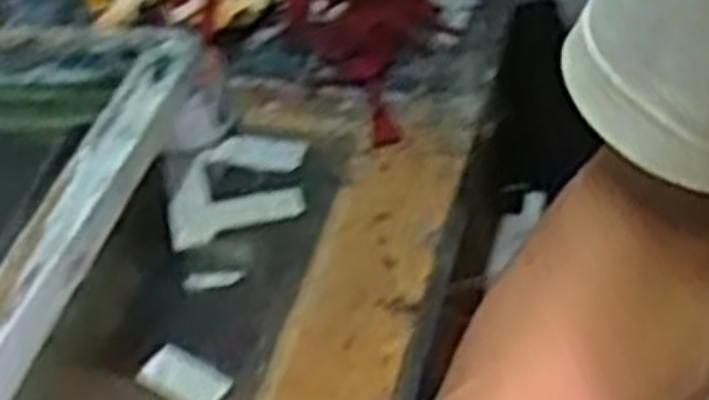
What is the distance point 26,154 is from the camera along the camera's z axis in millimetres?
888

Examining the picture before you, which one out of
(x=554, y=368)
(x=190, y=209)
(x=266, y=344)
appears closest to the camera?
(x=554, y=368)

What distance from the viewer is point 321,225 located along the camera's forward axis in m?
0.85

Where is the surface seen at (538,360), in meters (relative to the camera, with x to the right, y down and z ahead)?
(0.062, 0.054, 0.427)

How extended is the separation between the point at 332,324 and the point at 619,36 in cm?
39.5

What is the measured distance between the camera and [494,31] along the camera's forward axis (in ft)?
3.28

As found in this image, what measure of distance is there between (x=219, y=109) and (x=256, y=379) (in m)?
0.24

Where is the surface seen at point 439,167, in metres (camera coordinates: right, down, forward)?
(0.059, -0.023, 0.882)

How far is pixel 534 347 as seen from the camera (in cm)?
42.9

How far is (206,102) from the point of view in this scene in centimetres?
90.7

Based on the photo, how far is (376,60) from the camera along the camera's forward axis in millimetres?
985

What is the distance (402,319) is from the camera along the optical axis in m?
0.78

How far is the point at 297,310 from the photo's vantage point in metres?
0.79

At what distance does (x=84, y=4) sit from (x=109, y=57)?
8.52 inches

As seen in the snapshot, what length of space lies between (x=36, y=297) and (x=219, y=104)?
0.835 feet

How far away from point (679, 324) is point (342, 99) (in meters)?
0.54

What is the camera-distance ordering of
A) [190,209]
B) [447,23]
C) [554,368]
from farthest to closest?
[447,23], [190,209], [554,368]

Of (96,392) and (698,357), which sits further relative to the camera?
(96,392)

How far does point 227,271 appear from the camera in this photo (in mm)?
832

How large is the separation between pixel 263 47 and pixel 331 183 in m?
0.17

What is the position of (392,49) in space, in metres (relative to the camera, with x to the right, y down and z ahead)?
(0.030, -0.118, 0.989)

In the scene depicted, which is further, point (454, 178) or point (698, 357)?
point (454, 178)

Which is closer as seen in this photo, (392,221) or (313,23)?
(392,221)
